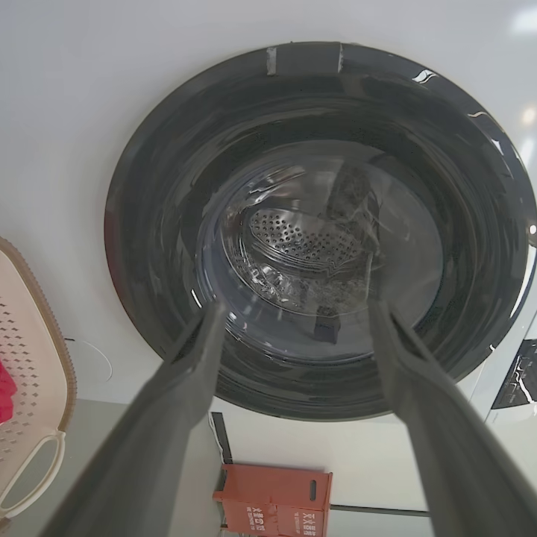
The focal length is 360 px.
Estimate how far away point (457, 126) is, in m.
0.338
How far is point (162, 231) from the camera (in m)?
0.431
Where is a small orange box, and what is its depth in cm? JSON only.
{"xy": [272, 506], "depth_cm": 140.8}
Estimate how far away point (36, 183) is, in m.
0.435
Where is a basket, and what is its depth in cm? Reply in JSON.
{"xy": [20, 335], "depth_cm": 47.0}
